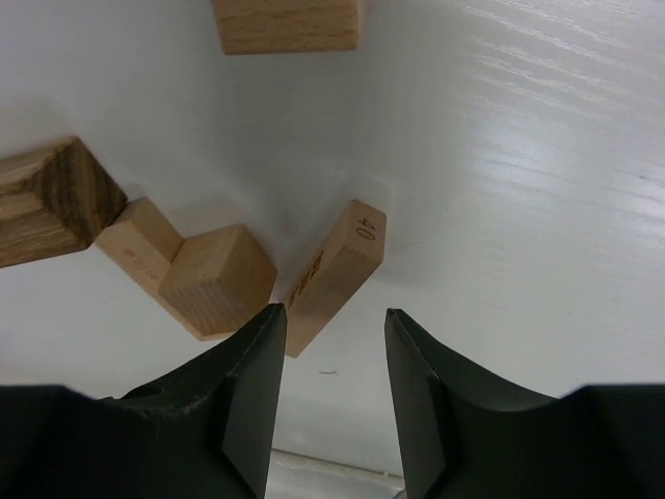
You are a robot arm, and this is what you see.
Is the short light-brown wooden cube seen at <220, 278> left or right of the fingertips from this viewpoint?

Left

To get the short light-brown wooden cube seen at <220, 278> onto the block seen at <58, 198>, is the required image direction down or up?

Up

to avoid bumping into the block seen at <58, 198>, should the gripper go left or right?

Right

